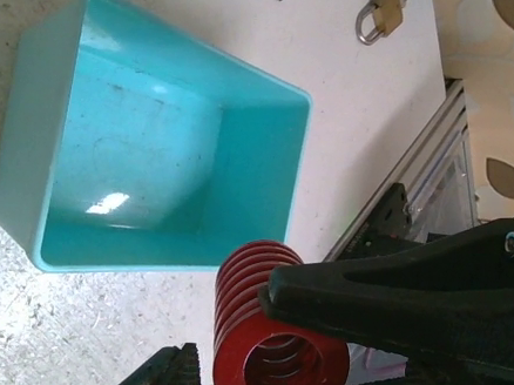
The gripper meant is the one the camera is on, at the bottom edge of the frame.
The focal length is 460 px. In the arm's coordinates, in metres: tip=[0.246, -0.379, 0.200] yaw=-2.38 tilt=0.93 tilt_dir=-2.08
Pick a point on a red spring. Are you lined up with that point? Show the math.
Red spring: pixel (279, 373)
Spot straight below the gripper: (307, 373)
Gap right in the image ≈ -0.004 m
Gap up in the image ≈ 0.001 m
Image right, in the arm's axes = (cos(yaw), sin(yaw)) = (cos(-2.38), sin(-2.38)) = (-0.724, -0.690)
Image up, in the arm's axes = (-sin(yaw), cos(yaw)) = (0.690, -0.724)
Move = gap right · image right + gap up · image up = -0.004 · (-0.724, -0.690) + 0.001 · (0.690, -0.724) = (0.004, 0.002) m
Target = tip + move = (0.246, -0.379) + (0.004, 0.002) = (0.250, -0.377) m
Length of the move = √(0.004² + 0.002²) = 0.004 m
Lined up (within 0.02 m)? 0.004 < 0.02, so yes
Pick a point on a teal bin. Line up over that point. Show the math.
Teal bin: pixel (151, 148)
Spot straight below the gripper: (307, 373)
Gap right in the image ≈ 0.091 m (as if seen from straight overhead; perspective puts the point's pixel left of the landing spot)
Gap up in the image ≈ 0.036 m
Image right, in the arm's axes = (cos(yaw), sin(yaw)) = (cos(-2.38), sin(-2.38)) = (-0.724, -0.690)
Image up, in the arm's axes = (-sin(yaw), cos(yaw)) = (0.690, -0.724)
Move = gap right · image right + gap up · image up = 0.091 · (-0.724, -0.690) + 0.036 · (0.690, -0.724) = (-0.041, -0.089) m
Target = tip + move = (0.246, -0.379) + (-0.041, -0.089) = (0.205, -0.468) m
Length of the move = √((-0.041)² + (-0.089)²) = 0.098 m
Lined up before moving (within 0.02 m)? 0.098 ≥ 0.02, so no
